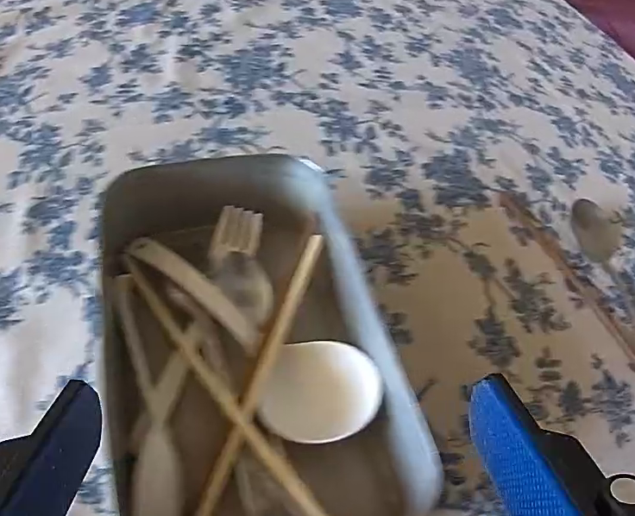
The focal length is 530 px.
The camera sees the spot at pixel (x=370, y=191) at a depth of 14.4in.
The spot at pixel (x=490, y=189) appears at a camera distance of 15.1in.
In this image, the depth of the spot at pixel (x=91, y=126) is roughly 14.8in.
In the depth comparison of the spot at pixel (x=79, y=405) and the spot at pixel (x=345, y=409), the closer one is the spot at pixel (x=79, y=405).
